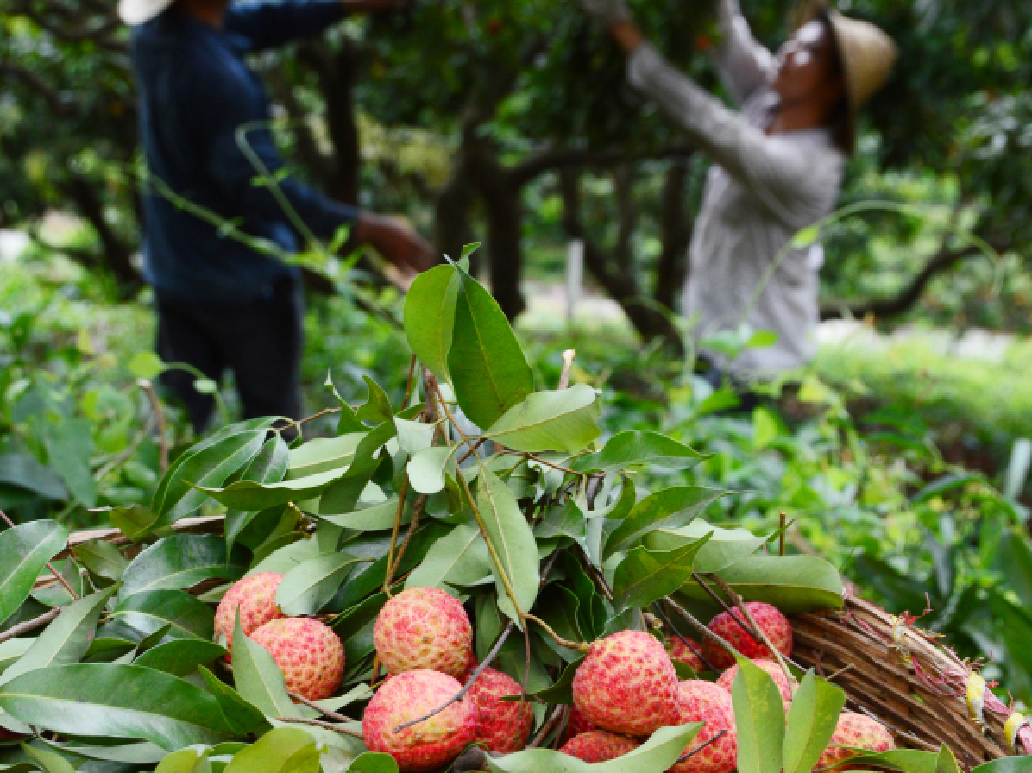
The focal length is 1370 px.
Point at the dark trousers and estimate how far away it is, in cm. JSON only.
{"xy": [235, 349], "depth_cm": 360.0}
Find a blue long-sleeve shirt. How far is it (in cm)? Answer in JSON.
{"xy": [213, 154], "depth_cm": 329.6}
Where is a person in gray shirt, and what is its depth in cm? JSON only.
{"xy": [760, 159], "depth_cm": 355.0}
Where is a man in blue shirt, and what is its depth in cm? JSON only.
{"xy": [230, 156], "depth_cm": 326.4}
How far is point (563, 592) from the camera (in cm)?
143.9
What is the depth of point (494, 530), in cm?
141.0
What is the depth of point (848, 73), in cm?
356.6
